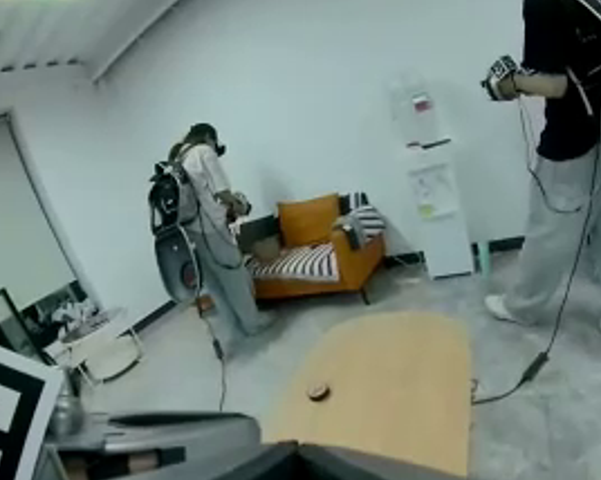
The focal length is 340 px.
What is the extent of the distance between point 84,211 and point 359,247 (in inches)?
101.56

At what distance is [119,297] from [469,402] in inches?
129.87

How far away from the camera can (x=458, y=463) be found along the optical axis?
469 mm

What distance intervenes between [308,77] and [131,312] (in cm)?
269.1

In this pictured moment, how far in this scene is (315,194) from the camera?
2.559 meters

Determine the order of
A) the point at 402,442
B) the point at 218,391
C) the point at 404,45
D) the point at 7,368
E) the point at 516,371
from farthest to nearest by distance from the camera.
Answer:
1. the point at 404,45
2. the point at 218,391
3. the point at 516,371
4. the point at 402,442
5. the point at 7,368

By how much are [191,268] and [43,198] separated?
6.461 feet

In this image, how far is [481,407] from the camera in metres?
1.016

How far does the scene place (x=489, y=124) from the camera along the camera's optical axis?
1.875m

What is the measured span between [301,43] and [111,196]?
2281 millimetres

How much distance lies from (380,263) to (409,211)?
0.455m

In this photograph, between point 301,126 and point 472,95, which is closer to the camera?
point 472,95

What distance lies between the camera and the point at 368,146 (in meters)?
2.261

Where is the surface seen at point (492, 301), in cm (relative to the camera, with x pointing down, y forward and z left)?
(28.6, 150.3, -93.9)

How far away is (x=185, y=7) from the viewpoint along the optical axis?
2484 millimetres

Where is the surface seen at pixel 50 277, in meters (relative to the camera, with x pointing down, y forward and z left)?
(0.285, 2.713, 2.290)

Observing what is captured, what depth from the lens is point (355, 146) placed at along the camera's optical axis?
2.305 meters

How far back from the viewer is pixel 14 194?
8.318 feet

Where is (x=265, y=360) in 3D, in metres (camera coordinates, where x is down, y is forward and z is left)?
(0.686, 1.862, 0.204)

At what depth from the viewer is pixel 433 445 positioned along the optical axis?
0.524 meters

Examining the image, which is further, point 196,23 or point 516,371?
point 196,23

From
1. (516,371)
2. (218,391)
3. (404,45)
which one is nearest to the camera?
(516,371)

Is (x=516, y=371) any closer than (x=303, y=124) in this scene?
Yes
